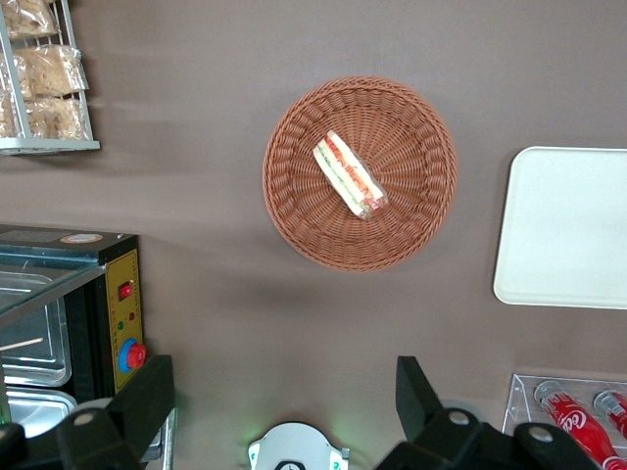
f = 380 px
**Distance of the sandwich at x=349, y=176 from the lens (cm)? Just the number.**
53.1

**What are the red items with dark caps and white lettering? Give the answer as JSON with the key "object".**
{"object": "bottles of cola"}

**From where this photo was taken, how far away is the point at x=437, y=392 (cm)? Just the number.**
71.6

**Tell me the distance from the viewpoint to the point at x=465, y=393. Report lengths in cm. Just the number.**
71.3

**What is the distance between the camera and the yellow panel at x=122, y=312 (cm)? Just the number.**
63.7

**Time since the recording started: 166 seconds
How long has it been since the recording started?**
It has been 166 seconds since the recording started.

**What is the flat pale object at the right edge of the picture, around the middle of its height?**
It is a white rectangular tray.

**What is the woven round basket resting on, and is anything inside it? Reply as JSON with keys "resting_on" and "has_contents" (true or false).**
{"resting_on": "grey surface", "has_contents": true}

